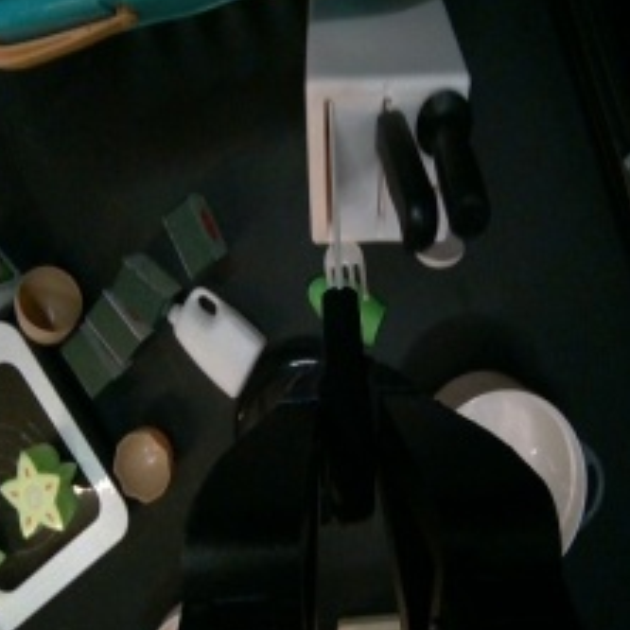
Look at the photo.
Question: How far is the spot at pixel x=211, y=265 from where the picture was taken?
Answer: 308 millimeters.

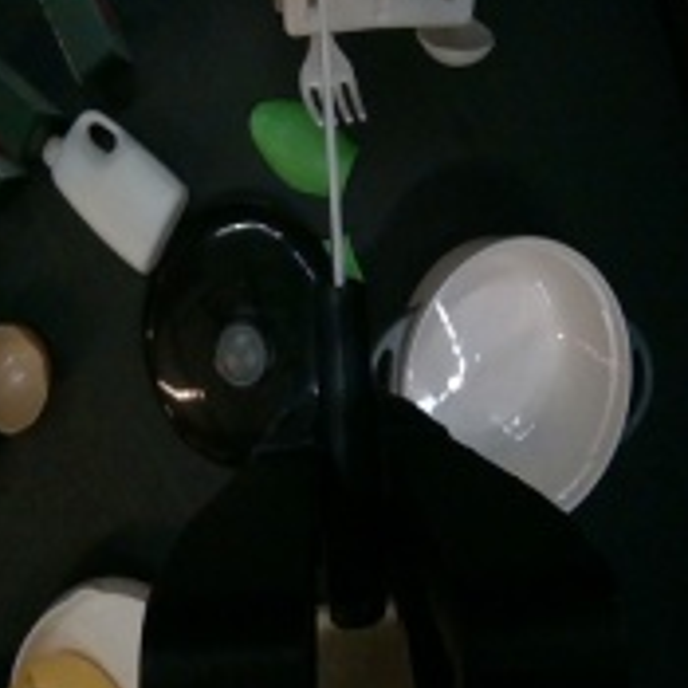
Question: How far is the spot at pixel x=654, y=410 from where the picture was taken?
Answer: 374 millimeters.

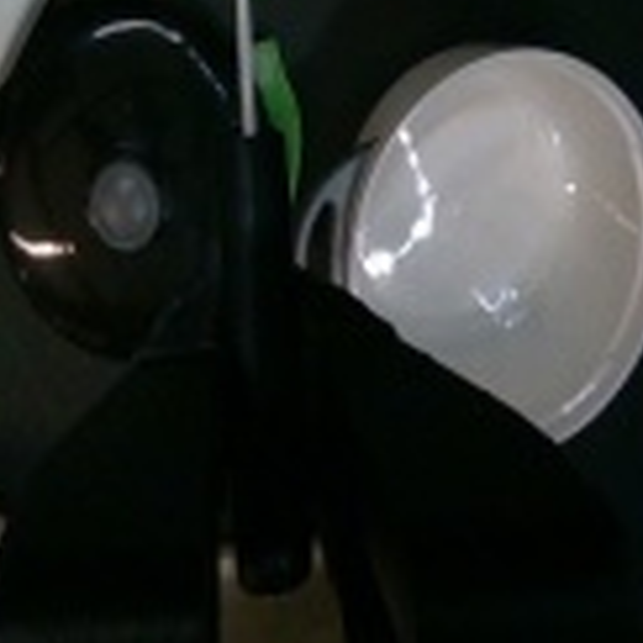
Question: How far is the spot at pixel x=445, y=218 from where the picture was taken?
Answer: 345 millimeters.

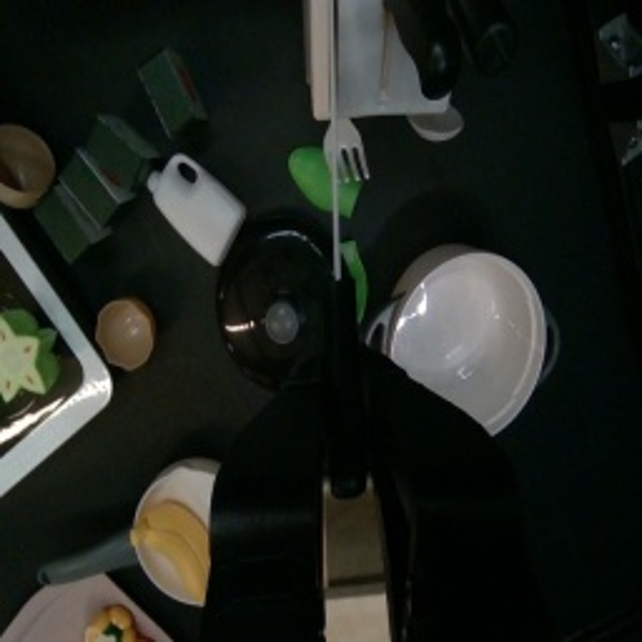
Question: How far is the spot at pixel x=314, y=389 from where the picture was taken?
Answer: 107 millimeters.

